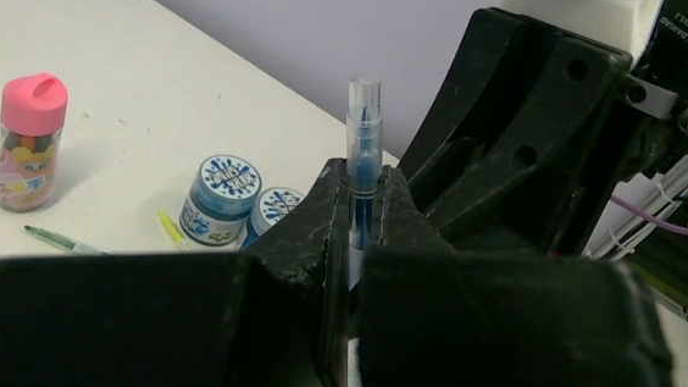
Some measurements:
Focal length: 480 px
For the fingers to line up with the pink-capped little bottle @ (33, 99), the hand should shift 26cm to the left.
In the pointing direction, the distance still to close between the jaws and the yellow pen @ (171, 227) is 14cm.
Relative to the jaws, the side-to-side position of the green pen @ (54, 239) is 28cm to the left.
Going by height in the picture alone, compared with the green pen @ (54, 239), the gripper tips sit higher.
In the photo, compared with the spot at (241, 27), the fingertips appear lower.
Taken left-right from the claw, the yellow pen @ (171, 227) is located 21cm to the left.
